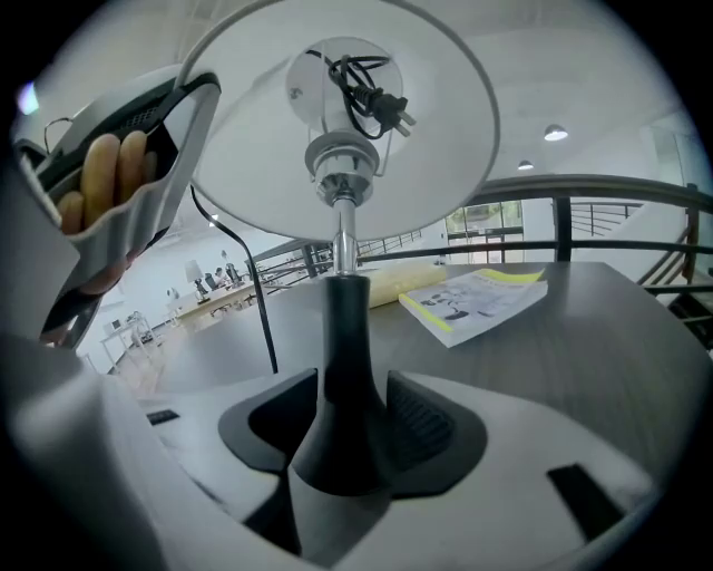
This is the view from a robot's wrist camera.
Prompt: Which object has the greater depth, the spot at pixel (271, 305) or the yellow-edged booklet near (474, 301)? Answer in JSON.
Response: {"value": "spot at pixel (271, 305)"}

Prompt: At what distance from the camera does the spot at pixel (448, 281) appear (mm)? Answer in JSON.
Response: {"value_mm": 373}

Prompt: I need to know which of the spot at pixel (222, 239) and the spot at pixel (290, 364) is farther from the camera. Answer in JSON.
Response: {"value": "spot at pixel (222, 239)"}

